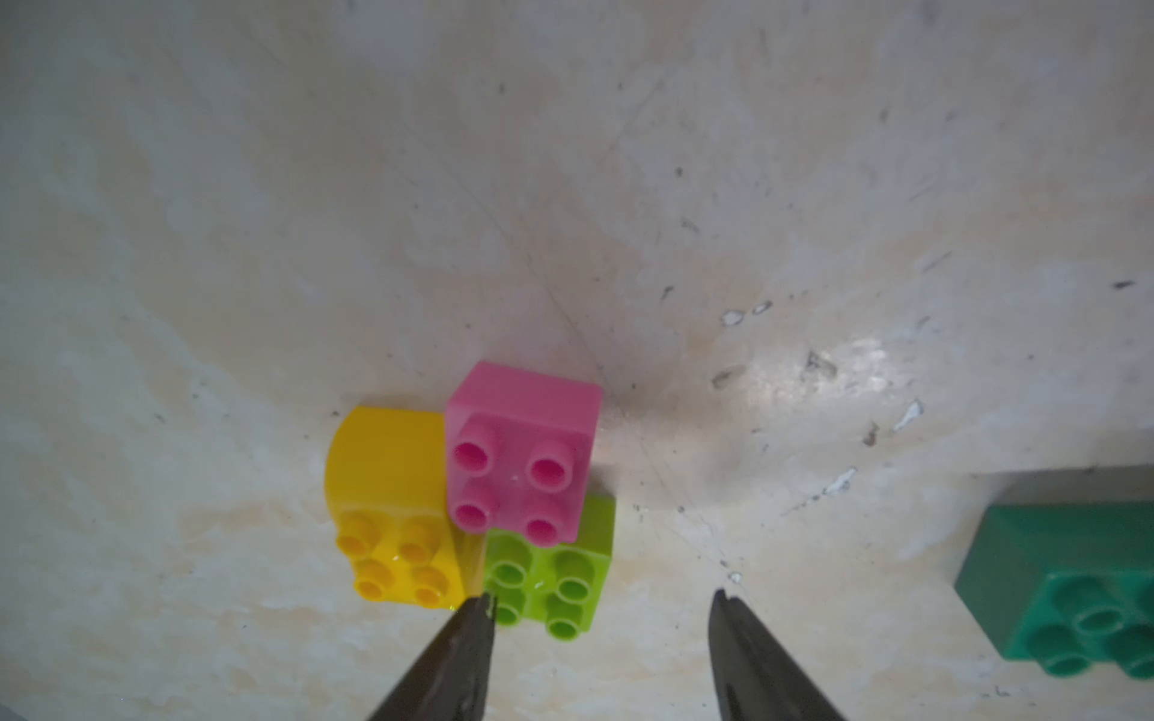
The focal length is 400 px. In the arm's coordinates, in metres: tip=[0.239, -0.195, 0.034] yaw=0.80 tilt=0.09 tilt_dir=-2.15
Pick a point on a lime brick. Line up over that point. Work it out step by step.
Lime brick: at (545, 572)
Where the gripper would land: (593, 594)
Offset right in the image ≈ -0.012 m
Offset up in the image ≈ 0.002 m
Image right, in the arm's axes = (cos(yaw), sin(yaw)) = (cos(0.80), sin(0.80)) = (0.697, 0.717)
Image up, in the arm's axes = (-sin(yaw), cos(yaw)) = (-0.717, 0.697)
Move = offset right × image right + offset up × image up = -0.012 × (0.697, 0.717) + 0.002 × (-0.717, 0.697) = (-0.010, -0.007) m
Goal = tip + move = (0.239, -0.195) + (-0.010, -0.007) = (0.229, -0.202) m
Length of the move = √((-0.010)² + (-0.007)²) = 0.012 m
Lined up before the move (within 0.02 m)? 0.012 < 0.02, so yes
